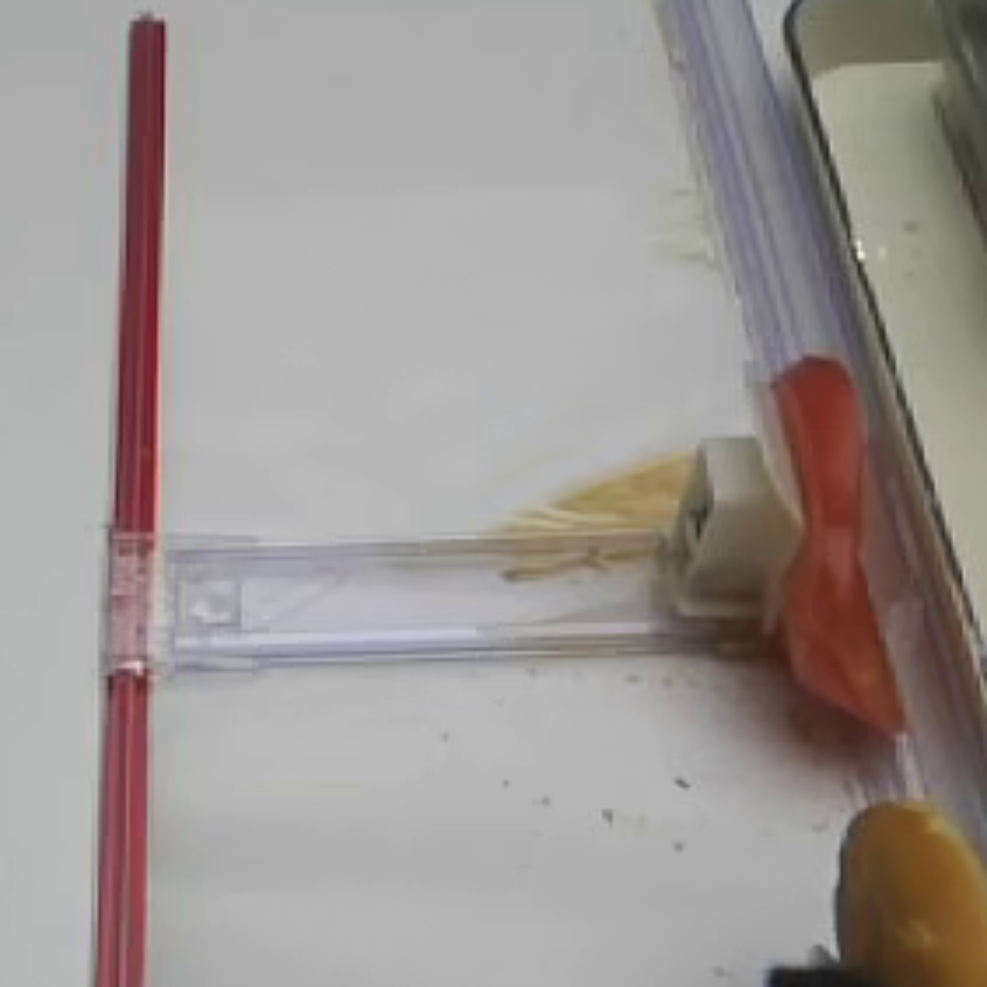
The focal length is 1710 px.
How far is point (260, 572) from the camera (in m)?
0.42
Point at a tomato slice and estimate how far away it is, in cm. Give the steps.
Position in the image: (838, 589)
Endpoints: (798, 363), (847, 717)
Size in pixels = √((847 − 798)² + (717 − 363)²) = 357 px
Physical size ≈ 8.0 cm
Depth = focal length × physical size / size in pixels = 1710 × 8.0 / 357 = 38.3 cm
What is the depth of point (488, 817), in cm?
37.6
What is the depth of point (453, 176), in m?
0.49
